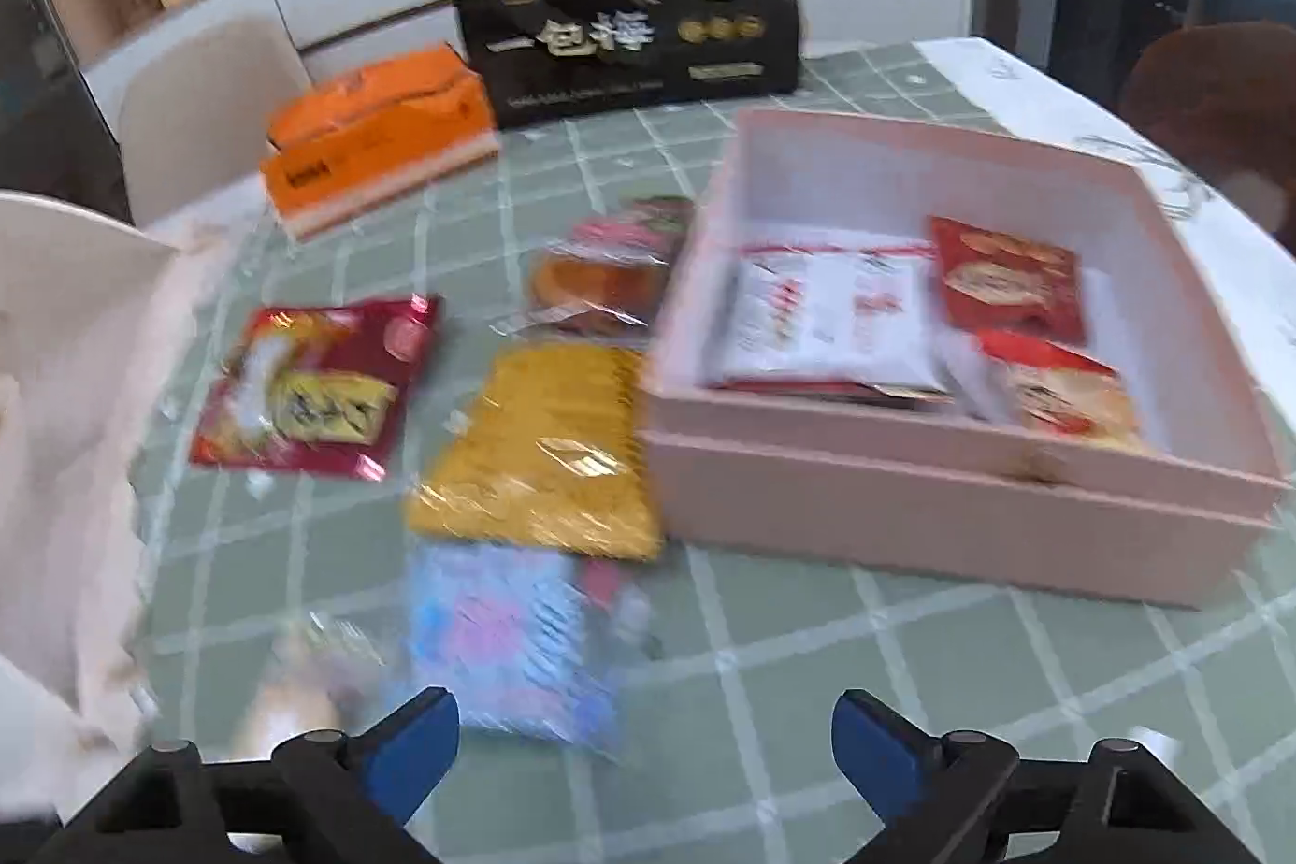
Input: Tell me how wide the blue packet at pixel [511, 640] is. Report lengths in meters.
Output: About 0.073 meters across.
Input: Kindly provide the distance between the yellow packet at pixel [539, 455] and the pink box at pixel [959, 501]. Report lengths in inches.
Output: Just about 5.2 inches.
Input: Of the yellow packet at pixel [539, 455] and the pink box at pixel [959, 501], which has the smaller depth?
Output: The pink box.
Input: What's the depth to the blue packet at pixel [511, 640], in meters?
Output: 0.204 meters, roughly.
